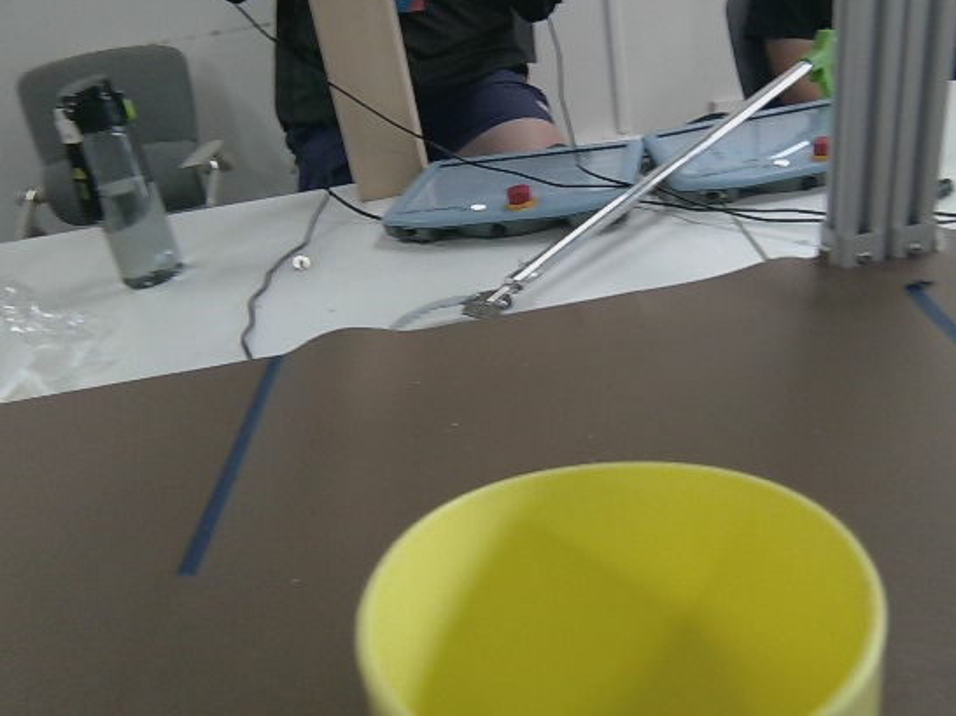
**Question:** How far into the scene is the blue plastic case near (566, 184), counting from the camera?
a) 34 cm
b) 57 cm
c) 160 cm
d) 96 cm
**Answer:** d)

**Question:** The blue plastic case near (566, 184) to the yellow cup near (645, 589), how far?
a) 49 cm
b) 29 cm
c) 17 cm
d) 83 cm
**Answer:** d)

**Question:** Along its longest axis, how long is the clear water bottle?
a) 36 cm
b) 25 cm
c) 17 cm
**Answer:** b)

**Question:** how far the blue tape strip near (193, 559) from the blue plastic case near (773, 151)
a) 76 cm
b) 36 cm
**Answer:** a)

